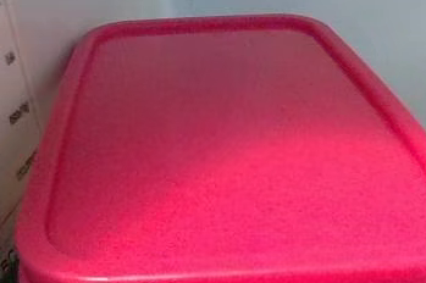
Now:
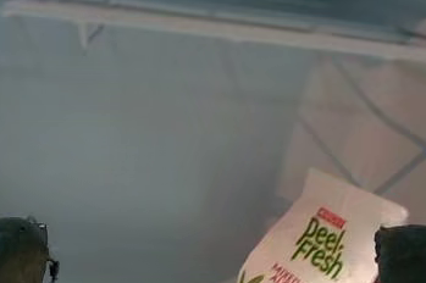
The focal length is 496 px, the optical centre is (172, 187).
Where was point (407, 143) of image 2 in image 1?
out of view
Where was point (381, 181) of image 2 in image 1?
out of view
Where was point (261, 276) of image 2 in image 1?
out of view
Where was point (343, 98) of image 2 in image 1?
out of view
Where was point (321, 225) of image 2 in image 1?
out of view
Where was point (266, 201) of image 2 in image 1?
out of view
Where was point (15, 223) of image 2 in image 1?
on the gripper
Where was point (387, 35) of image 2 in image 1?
out of view
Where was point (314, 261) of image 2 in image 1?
out of view
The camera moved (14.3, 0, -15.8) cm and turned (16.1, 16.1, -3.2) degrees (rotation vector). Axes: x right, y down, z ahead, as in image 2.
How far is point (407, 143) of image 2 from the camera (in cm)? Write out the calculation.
In image 1: out of view, so can't triangulate
Depth ≈ 28.8 cm
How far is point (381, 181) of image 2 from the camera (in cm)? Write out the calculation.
In image 1: out of view, so can't triangulate
Depth ≈ 31.1 cm
